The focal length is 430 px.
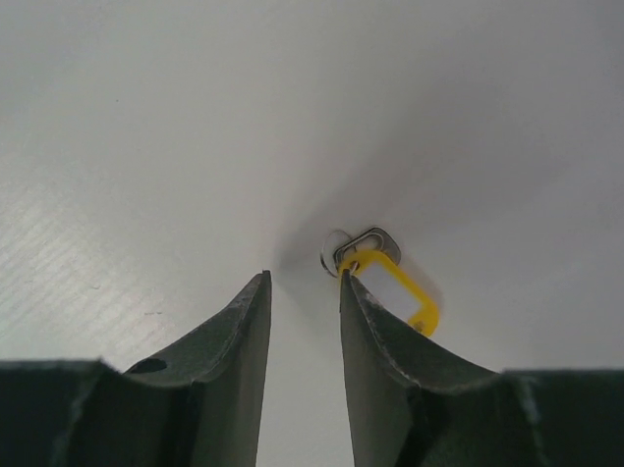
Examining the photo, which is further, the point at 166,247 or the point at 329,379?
the point at 329,379

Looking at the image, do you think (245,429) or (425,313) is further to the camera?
(425,313)

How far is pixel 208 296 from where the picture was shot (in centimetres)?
16.3

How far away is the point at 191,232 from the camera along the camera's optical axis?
0.508ft

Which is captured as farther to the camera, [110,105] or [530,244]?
[530,244]

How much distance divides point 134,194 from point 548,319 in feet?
0.586

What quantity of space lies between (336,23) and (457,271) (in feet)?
0.344

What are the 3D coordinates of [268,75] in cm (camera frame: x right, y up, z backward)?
(-1.5, 5.3, -14.2)

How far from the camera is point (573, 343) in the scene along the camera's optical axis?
191mm

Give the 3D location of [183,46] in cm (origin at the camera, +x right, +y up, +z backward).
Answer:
(-4.2, 6.1, -13.7)

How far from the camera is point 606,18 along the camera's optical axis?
0.492ft

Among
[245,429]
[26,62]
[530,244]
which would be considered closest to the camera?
[245,429]

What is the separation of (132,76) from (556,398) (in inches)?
5.73

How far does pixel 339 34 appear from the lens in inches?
5.56

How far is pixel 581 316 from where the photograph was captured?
0.615 ft

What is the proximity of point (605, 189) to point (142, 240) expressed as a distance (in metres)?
0.182

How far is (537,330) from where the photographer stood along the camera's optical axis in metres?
0.187

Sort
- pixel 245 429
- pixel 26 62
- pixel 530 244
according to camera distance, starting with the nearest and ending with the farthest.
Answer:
1. pixel 245 429
2. pixel 26 62
3. pixel 530 244

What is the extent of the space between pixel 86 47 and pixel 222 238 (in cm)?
7.6

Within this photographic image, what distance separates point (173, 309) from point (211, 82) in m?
0.085

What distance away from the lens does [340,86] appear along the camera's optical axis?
146 mm

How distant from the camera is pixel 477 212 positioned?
0.546 feet

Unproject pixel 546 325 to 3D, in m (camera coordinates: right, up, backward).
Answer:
(0.104, -0.041, -0.187)
